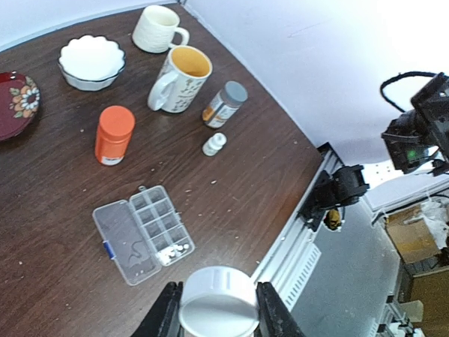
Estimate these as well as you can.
Q1. Slicing the image top to bottom at a point between the orange bottle @ (116, 119) and the lid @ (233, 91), would the lid be in the left or right half?
A1. right

Q2. Trading the positions of the lid and the orange bottle @ (116, 119), which of them, the lid or the orange bottle @ (116, 119), moves to the right?
A2. the orange bottle

Q3. If a scanner read this picture from top to bottom, which of the white bottle @ (214, 143) or the lid would get scanned last?
A3. the white bottle

